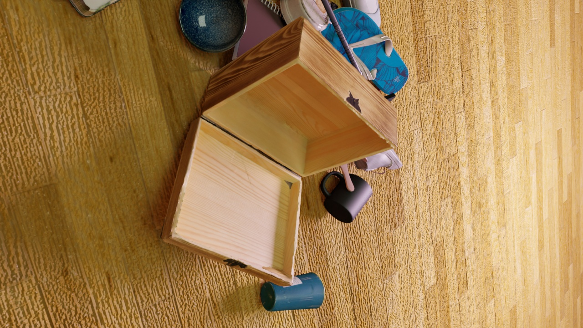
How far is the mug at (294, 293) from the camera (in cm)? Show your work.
Opposite edges: (259, 294), (324, 289)
Actual size across the view: about 13.7 cm
Size in the image = sqrt((324 - 259)^2 + (294 - 289)^2) = 65 px
Focal length: about 420 px
Depth = focal length * actual size / size in the image = 420 * 13.7 / 65 = 88.5 cm
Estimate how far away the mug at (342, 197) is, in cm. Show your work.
Opposite edges: (321, 179), (361, 209)
Actual size across the view: about 11.5 cm
Size in the image = sqrt((361 - 321)^2 + (209 - 179)^2) = 50 px
Depth = focal length * actual size / size in the image = 420 * 11.5 / 50 = 96.6 cm
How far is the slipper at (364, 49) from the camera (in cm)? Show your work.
Opposite edges: (333, 11), (404, 85)
Actual size across the view: about 23.7 cm
Size in the image = sqrt((404 - 333)^2 + (85 - 11)^2) = 103 px
Depth = focal length * actual size / size in the image = 420 * 23.7 / 103 = 96.6 cm
